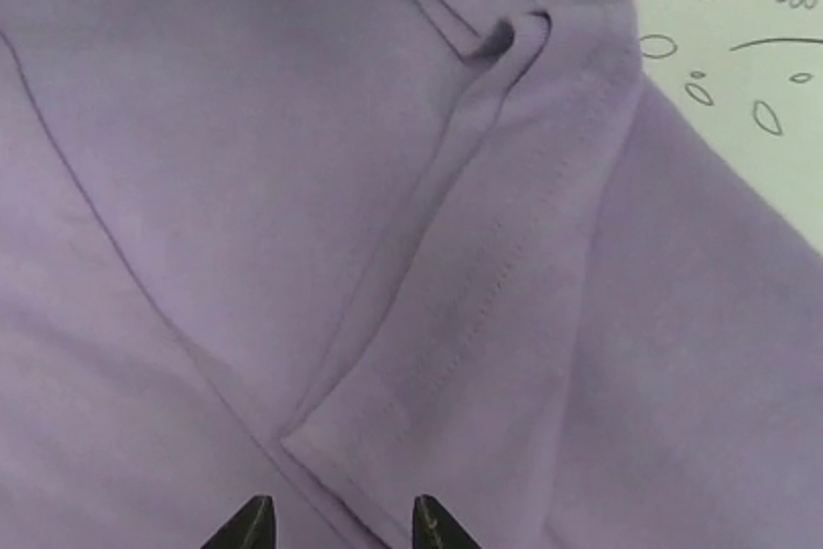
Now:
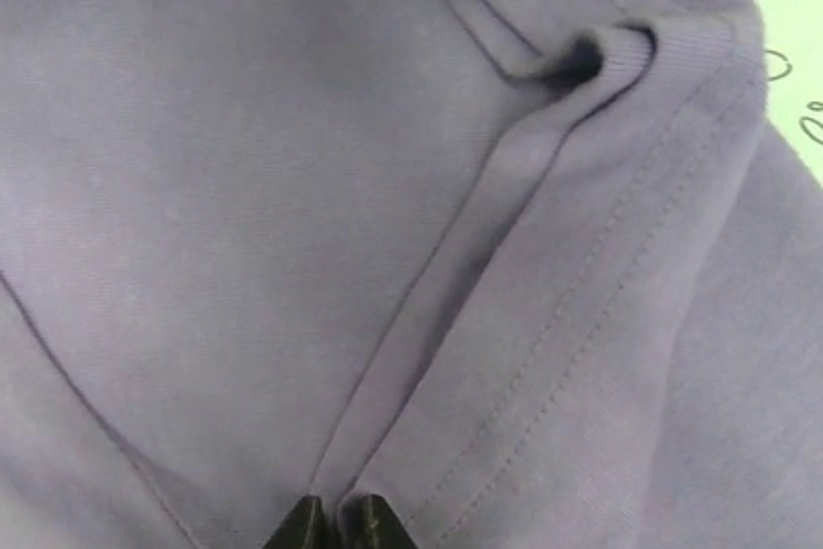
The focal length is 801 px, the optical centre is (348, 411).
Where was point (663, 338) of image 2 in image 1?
[582, 247]
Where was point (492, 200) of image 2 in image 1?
[454, 149]
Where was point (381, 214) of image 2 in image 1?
[373, 163]
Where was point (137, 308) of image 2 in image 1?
[196, 237]
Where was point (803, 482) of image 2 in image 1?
[697, 359]
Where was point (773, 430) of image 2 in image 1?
[671, 318]
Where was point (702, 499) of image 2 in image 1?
[619, 374]
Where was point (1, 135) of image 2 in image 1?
[102, 114]
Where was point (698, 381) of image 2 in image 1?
[612, 281]
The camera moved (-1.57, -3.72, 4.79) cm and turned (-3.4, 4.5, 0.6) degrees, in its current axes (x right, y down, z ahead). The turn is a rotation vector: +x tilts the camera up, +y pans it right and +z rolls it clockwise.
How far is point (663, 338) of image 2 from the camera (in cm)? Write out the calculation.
In image 1: (582, 247)
Lens distortion: small
Corrected for the turn = (582, 247) rotated by (3.4, -4.5, -0.6) degrees = (516, 198)
Parallax in x = 516 - 663 = -147 px
Pixels from centre = 516 - 348 = 168 px
Depth = (focal length · move right - pixels from centre · move ahead) / parallax = (801 · (-1.57) - 168 · 4.79) / (-147) = (-1257.57 - 804.72) / (-147) = -2062.29 / (-147) = 14.0 cm
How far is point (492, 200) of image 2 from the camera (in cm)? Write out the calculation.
In image 1: (454, 149)
Lens distortion: small
Corrected for the turn = (454, 149) rotated by (3.4, -4.5, -0.6) degrees = (389, 97)
Parallax in x = 389 - 492 = -103 px
Pixels from centre = 389 - 348 = 41 px
Depth = (focal length · move right - pixels from centre · move ahead) / parallax = (801 · (-1.57) - 41 · 4.79) / (-103) = (-1257.57 - 196.39) / (-103) = -1453.96 / (-103) = 14.1 cm
